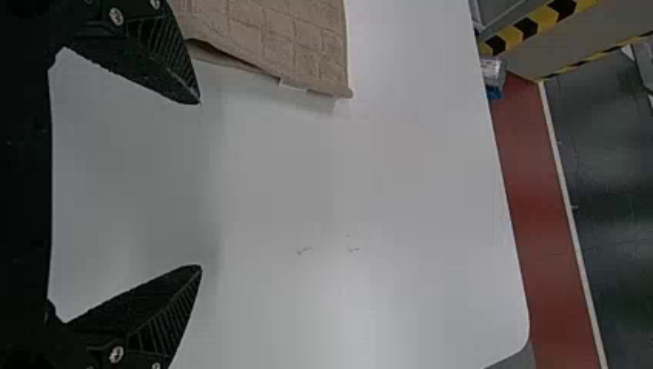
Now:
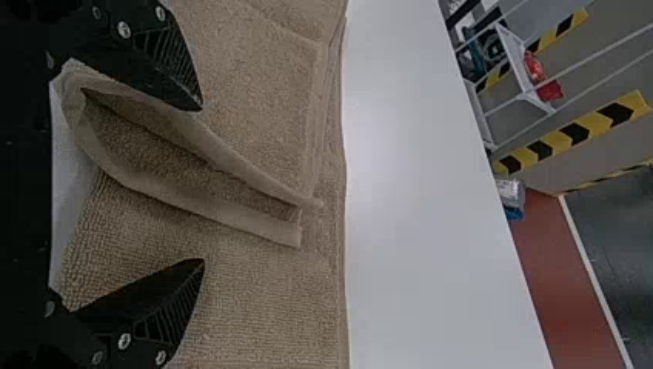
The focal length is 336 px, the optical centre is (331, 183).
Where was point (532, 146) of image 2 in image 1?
[518, 24]
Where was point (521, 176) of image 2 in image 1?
[504, 56]
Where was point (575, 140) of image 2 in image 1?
[561, 16]
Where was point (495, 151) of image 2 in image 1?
[482, 31]
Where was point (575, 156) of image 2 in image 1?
[559, 34]
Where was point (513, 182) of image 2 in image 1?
[496, 61]
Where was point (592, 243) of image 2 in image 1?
[562, 129]
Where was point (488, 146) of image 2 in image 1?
[477, 27]
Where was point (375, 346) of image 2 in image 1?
[364, 48]
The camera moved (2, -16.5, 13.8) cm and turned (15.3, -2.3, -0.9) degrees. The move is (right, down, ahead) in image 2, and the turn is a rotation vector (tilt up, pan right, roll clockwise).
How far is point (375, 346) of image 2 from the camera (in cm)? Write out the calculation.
Match in image 1: (364, 48)
Lens distortion: small
Without the rotation = (364, 48) rotated by (-15.3, 2.3, 0.9) degrees = (376, 144)
Disparity in y = 144 - 346 = -202 px
Pixels from centre = 144 - 183 = -39 px
Depth = (focal length · move down - pixels from centre · move ahead) / disparity = (336 · (-16.5) - (-39) · 13.8) / (-202) = (-5544 - (-538.2)) / (-202) = -5005.8 / (-202) = 24.8 cm
